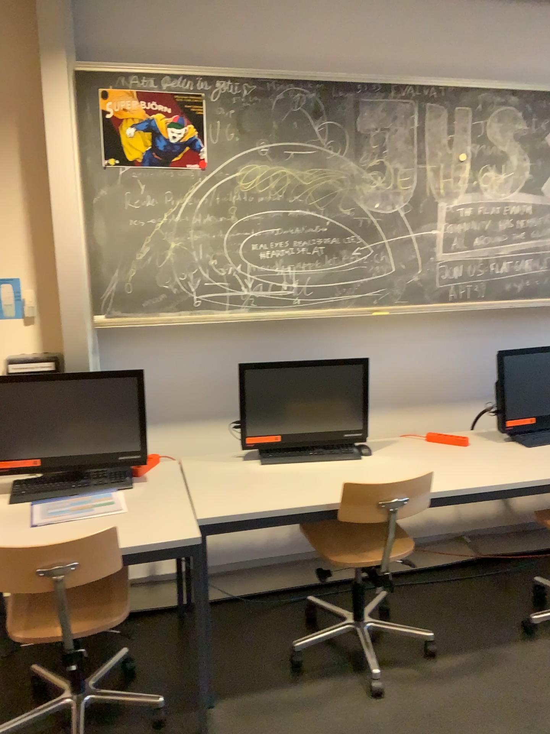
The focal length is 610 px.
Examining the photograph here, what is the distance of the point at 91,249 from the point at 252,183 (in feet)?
2.41

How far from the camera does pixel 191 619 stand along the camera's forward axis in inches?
82.0

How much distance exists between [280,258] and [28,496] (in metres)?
1.42

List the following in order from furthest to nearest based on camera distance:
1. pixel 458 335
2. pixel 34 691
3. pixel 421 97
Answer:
pixel 458 335
pixel 421 97
pixel 34 691

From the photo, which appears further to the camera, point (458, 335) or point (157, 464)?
point (458, 335)

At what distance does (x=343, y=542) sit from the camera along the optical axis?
240cm

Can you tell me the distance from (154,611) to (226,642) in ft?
1.39

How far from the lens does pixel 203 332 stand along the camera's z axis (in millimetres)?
2912

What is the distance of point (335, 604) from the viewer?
8.83 ft

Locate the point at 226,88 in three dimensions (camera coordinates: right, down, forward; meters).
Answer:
(-0.20, -1.13, 2.55)

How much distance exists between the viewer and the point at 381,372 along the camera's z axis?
10.4 feet

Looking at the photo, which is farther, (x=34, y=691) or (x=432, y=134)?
(x=432, y=134)

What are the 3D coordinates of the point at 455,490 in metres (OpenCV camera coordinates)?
(0.70, 0.51, 2.35)

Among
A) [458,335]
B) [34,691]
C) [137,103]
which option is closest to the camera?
[34,691]

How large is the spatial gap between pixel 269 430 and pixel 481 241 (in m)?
1.36

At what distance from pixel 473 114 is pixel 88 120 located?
171 centimetres

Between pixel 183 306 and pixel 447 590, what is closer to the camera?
pixel 183 306

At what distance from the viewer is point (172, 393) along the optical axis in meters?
2.93

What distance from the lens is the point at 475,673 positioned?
2.34m

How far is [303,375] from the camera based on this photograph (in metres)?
2.65

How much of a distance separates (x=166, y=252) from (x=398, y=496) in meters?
1.37

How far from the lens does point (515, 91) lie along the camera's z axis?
2.87m

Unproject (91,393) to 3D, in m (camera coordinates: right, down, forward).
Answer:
(-0.71, 0.13, 2.37)
